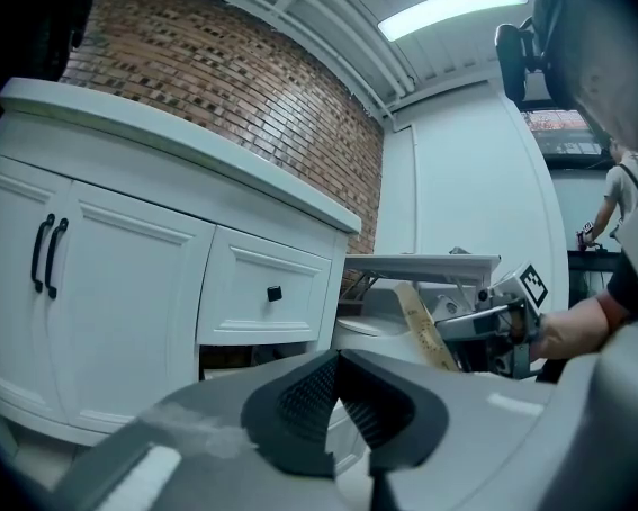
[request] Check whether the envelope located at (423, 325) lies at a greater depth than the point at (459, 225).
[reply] No.
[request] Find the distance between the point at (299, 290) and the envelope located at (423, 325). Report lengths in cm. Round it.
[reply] 28 centimetres.
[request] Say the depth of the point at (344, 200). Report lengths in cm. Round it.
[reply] 115 centimetres.
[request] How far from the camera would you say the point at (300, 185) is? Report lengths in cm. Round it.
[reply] 36 centimetres.
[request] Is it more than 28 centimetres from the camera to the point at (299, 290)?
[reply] Yes.
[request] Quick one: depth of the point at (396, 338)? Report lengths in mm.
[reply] 593 millimetres.
